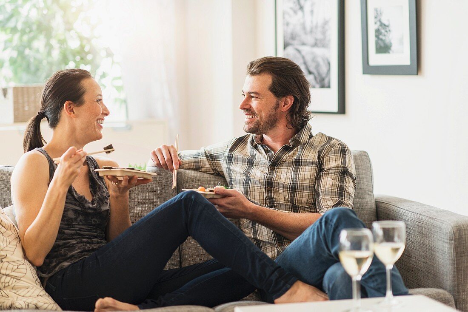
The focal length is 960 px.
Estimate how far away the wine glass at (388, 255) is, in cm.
223.1
